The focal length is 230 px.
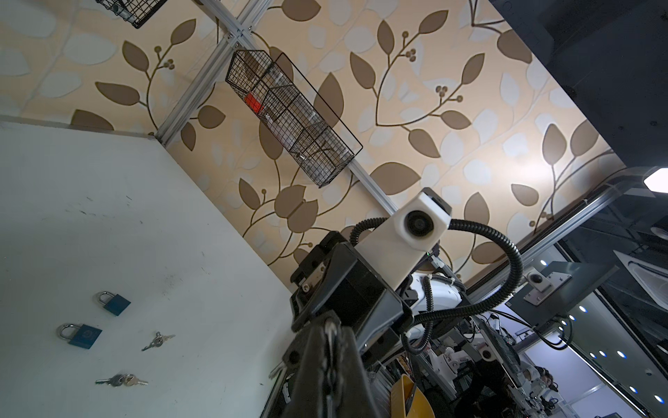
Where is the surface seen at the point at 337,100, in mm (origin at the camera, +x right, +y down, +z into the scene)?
(12, -306, 704)

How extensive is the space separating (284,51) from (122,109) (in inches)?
18.47

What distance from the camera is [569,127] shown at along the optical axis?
2.046 ft

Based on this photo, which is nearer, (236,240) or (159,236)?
(159,236)

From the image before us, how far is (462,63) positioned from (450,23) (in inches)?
4.13

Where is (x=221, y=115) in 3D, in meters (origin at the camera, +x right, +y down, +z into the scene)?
(-0.372, -0.289, 0.772)

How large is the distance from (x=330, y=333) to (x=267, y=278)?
0.666 m

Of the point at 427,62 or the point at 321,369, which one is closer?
the point at 321,369

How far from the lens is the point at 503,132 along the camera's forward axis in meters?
0.649

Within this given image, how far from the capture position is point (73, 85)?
19.90 inches

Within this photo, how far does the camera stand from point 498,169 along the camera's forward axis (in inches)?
26.21

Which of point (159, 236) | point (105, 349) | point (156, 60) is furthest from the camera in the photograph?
point (156, 60)

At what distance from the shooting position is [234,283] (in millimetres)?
593

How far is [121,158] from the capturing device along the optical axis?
0.582 meters

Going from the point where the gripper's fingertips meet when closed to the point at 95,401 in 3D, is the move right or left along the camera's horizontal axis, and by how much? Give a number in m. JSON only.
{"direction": "left", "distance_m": 0.302}

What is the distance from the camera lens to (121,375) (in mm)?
326

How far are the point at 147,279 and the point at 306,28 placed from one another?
0.723 meters

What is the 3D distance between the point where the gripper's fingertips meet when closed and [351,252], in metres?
0.095

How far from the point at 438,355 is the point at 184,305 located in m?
1.289

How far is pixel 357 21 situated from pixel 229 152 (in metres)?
0.543

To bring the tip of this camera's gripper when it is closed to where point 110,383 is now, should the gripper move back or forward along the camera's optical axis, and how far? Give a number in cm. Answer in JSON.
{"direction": "forward", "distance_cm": 22.1}

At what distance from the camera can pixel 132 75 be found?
580mm

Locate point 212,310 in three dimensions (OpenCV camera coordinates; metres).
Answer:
(-0.261, 0.204, 0.500)

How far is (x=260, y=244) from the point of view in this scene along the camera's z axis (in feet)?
2.687

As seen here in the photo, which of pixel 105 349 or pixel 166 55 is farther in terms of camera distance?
pixel 166 55

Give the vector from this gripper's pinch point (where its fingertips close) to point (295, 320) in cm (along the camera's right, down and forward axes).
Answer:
(-2.6, 2.4, 7.2)

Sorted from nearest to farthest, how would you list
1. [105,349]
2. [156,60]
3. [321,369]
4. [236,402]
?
[321,369] < [105,349] < [236,402] < [156,60]
